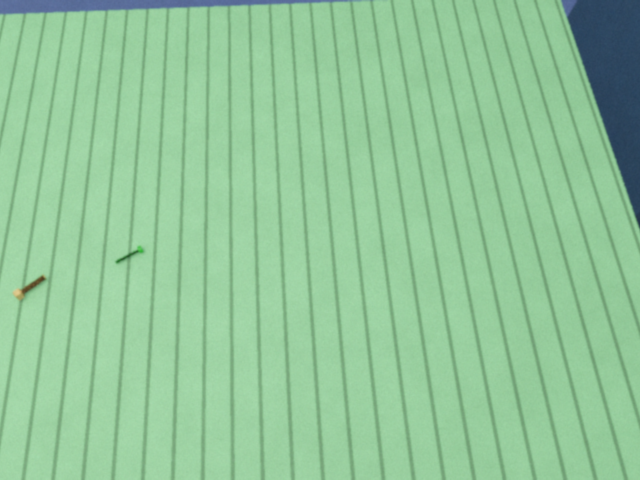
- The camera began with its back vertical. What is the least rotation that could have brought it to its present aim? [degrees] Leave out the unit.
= 65
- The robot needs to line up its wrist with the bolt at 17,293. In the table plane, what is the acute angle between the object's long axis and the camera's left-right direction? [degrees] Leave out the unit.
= 41
